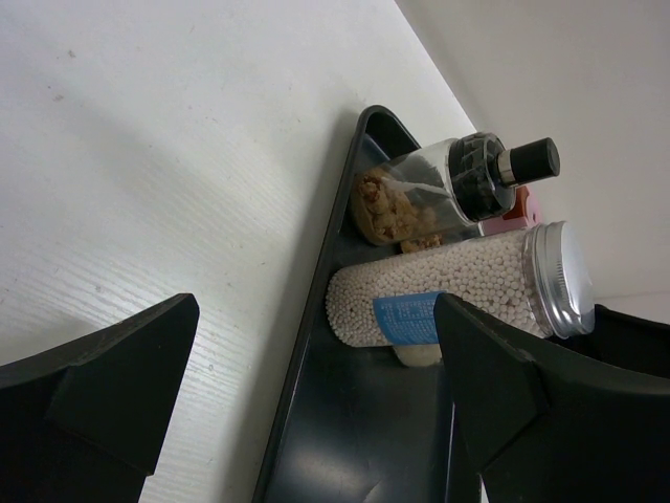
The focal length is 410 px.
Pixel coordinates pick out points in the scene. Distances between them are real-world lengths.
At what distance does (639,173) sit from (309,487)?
24.77 inches

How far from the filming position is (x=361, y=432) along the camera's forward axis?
0.286m

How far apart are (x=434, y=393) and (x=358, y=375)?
111 mm

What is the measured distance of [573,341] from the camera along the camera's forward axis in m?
0.226

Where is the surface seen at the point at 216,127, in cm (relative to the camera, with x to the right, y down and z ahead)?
(-6.6, -7.7, 24.0)

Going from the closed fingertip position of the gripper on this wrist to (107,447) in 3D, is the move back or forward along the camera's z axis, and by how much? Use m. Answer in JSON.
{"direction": "back", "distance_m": 0.053}

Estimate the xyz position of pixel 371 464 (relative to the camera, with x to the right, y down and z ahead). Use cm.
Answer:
(3.1, 14.7, 28.7)

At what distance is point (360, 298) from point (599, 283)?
0.778 m

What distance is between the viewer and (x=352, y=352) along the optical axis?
29.3 centimetres

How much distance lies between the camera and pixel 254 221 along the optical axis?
24.9 cm

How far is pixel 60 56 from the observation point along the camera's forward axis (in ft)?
0.601

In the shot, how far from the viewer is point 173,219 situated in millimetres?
210

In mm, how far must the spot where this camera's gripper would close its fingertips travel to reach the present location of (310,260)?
131

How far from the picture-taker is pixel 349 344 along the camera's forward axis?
287mm

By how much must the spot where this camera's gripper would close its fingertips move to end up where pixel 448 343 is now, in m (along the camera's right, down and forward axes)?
(0.043, 0.010, -0.021)

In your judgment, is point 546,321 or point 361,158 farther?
point 361,158

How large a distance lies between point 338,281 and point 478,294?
0.098 meters

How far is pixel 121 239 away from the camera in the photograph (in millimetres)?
189

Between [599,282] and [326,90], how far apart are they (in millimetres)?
765

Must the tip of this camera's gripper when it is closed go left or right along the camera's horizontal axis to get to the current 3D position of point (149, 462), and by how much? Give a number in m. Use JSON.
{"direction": "left", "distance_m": 0.046}

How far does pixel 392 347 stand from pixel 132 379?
0.813 feet

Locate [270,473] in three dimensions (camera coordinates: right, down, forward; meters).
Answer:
(-0.029, 0.110, 0.207)

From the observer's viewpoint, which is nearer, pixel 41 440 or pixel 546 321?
pixel 41 440

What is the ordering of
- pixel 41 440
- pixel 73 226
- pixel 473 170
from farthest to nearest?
1. pixel 473 170
2. pixel 73 226
3. pixel 41 440

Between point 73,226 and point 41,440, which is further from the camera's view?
point 73,226

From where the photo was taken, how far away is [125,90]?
0.203 metres

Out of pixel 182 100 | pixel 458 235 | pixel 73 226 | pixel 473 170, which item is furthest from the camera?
pixel 458 235
